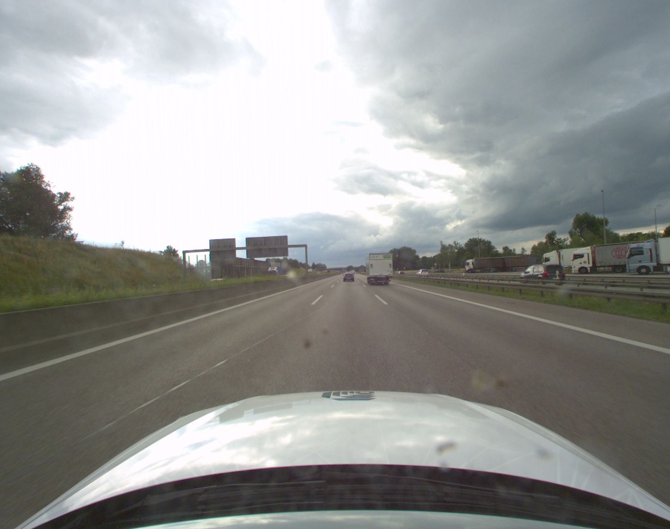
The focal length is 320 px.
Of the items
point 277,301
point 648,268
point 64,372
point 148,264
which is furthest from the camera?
point 148,264

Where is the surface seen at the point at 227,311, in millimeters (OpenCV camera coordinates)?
(-4407, 1903, 13300)

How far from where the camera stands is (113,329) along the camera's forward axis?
833 centimetres

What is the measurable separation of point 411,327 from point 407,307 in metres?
4.77

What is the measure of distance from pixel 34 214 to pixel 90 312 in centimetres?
8890

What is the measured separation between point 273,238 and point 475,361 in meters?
64.1

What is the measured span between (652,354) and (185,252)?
7166cm

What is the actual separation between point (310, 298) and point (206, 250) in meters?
54.6

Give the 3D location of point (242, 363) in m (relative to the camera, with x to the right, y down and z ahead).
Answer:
(-1.55, 1.63, 5.38)

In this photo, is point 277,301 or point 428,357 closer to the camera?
point 428,357

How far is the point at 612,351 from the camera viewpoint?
5543 mm

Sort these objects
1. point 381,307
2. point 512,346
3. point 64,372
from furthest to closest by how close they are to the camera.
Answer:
point 381,307, point 512,346, point 64,372

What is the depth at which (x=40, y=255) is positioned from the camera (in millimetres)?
43794

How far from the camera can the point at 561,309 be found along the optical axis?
11.3 metres

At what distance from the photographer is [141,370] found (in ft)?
17.1

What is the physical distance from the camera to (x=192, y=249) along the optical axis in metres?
65.4

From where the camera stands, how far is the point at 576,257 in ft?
150

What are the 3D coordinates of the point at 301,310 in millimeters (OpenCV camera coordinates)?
(-1367, 1822, 12995)

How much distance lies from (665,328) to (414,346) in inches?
254

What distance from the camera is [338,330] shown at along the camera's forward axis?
8.13 meters

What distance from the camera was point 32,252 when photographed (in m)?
44.0

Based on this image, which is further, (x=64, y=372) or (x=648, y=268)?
(x=648, y=268)

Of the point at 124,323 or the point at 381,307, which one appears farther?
the point at 381,307
